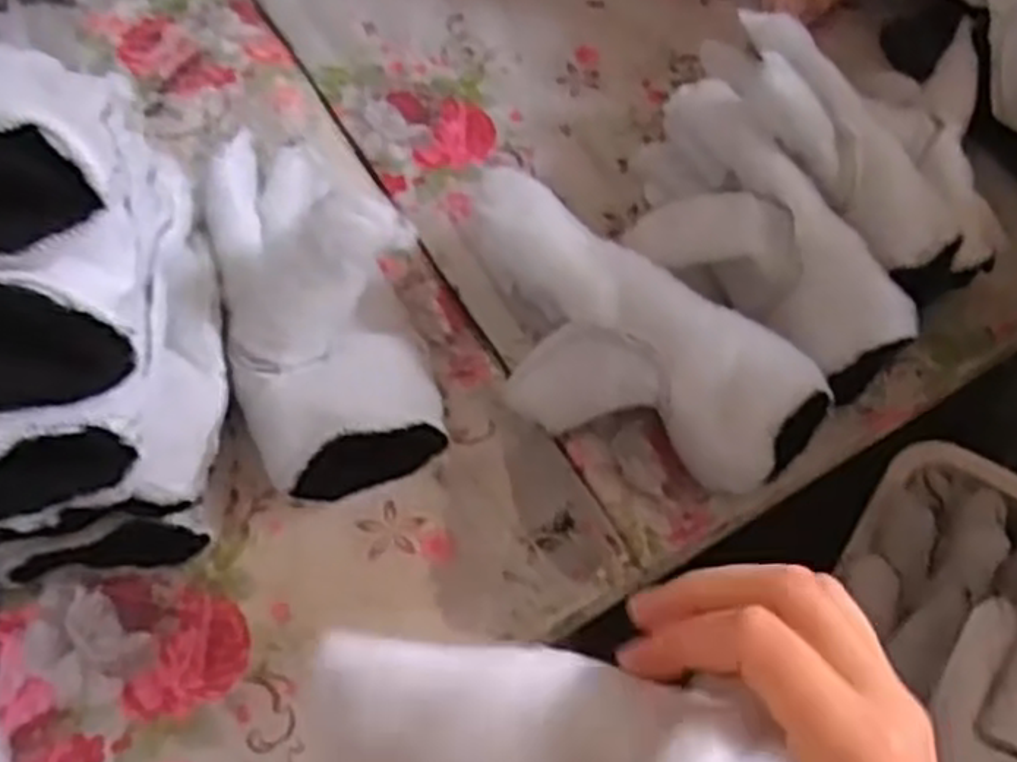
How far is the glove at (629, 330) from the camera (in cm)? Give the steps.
Edges: (474, 188), (827, 413)
Physical size: about 24.3 cm
Size in pixels = sqrt((827 - 474)^2 + (413 - 188)^2) = 419 px
Focal length: about 1020 px
Depth = focal length * physical size / size in pixels = 1020 * 24.3 / 419 = 59.2 cm
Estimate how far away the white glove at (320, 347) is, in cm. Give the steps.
Edges: (245, 130), (308, 500)
Physical size: about 21.1 cm
Size in pixels = sqrt((308 - 245)^2 + (500 - 130)^2) = 375 px
Depth = focal length * physical size / size in pixels = 1020 * 21.1 / 375 = 57.4 cm
